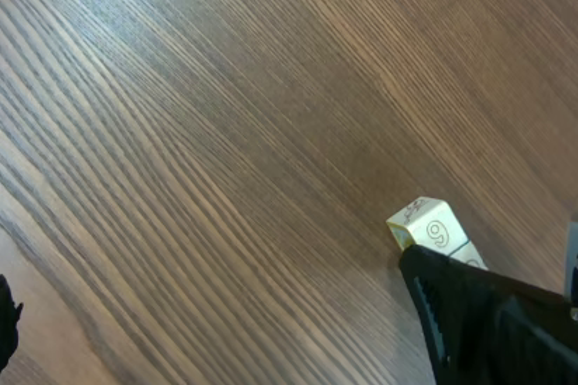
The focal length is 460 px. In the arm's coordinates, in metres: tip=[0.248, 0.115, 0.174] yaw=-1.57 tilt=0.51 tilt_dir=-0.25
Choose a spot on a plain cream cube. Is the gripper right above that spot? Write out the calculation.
Plain cream cube: at (424, 224)
Spot straight below the gripper: (193, 202)
Offset right in the image ≈ 0.136 m
Offset up in the image ≈ -0.010 m
Image right, in the arm's axes = (cos(yaw), sin(yaw)) = (cos(-1.57), sin(-1.57)) = (0.001, -1.000)
Image up, in the arm's axes = (-sin(yaw), cos(yaw)) = (1.000, 0.001)
Move = offset right × image right + offset up × image up = 0.136 × (0.001, -1.000) + (-0.010) × (1.000, 0.001) = (-0.010, -0.136) m
Goal = tip + move = (0.248, 0.115) + (-0.010, -0.136) = (0.238, -0.021) m
Length of the move = √((-0.010)² + (-0.136)²) = 0.136 m
Lined up (within 0.02 m)? 0.136 ≥ 0.02, so no
